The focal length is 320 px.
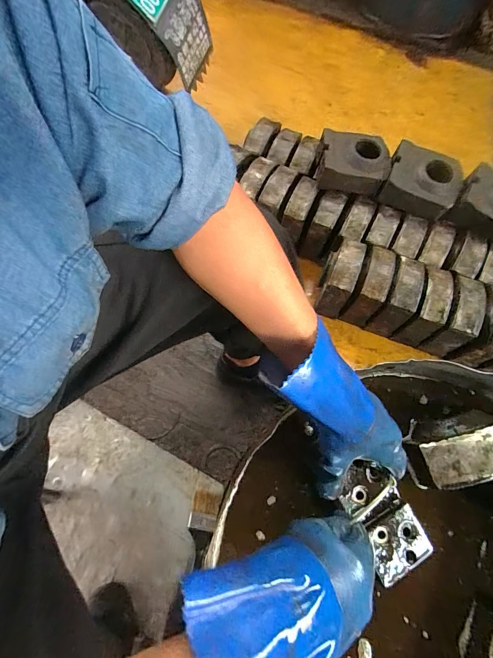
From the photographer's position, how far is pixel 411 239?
2.829 feet

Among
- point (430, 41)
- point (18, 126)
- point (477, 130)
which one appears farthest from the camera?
point (430, 41)

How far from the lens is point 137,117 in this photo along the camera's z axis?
21.4cm

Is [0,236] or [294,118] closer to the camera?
[0,236]

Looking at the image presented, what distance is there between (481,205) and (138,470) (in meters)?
1.064

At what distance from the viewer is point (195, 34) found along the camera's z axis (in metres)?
1.118

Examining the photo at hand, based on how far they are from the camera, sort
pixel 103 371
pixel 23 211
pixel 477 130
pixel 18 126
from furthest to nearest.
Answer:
pixel 477 130 > pixel 103 371 > pixel 23 211 > pixel 18 126

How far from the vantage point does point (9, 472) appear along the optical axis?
14.99 inches

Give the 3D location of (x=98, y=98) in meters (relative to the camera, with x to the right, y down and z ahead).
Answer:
(-0.087, -0.135, 0.190)

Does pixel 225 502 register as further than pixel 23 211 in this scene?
Yes

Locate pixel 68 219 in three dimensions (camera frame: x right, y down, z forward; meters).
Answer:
(-0.119, -0.073, 0.217)

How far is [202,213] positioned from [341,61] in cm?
168.7

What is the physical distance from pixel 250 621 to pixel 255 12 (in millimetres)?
2323

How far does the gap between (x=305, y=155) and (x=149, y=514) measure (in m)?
1.025

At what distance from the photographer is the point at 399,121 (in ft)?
4.478

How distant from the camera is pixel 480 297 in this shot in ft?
2.634

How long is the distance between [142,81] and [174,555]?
2.602 feet

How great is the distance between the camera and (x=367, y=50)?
1.544 m

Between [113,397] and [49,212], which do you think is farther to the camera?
[113,397]

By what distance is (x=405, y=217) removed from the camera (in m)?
0.884

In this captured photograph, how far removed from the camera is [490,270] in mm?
844

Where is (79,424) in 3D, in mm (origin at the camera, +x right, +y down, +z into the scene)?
(-403, 230, 782)

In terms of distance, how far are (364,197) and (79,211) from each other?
0.864 metres
